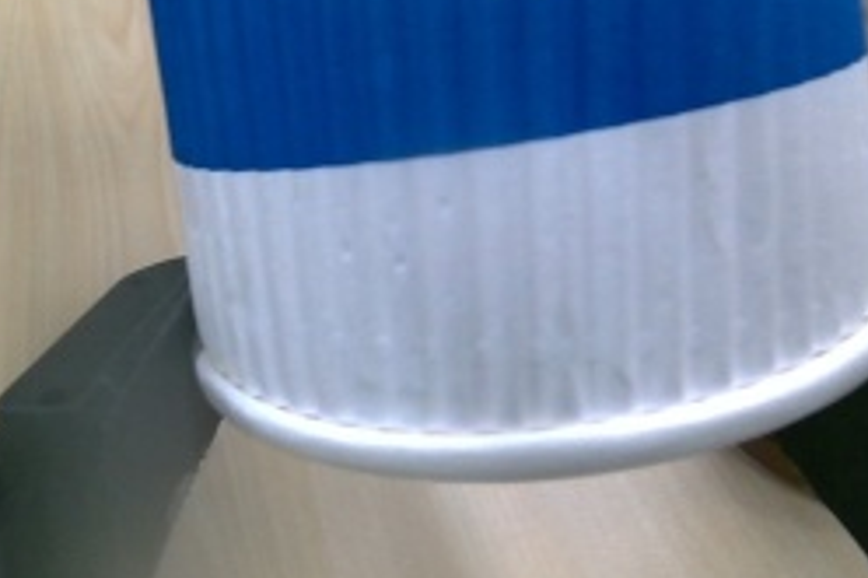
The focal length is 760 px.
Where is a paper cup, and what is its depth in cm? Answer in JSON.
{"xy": [551, 271], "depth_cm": 5.5}
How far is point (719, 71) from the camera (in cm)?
5.3
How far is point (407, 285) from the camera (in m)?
0.057
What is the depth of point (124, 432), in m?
0.068
